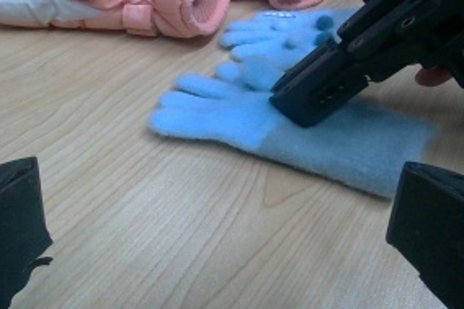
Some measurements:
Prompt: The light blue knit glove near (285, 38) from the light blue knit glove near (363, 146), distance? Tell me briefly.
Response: Estimated: 11.9 cm.

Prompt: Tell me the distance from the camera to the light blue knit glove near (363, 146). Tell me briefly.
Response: 16.6 cm.

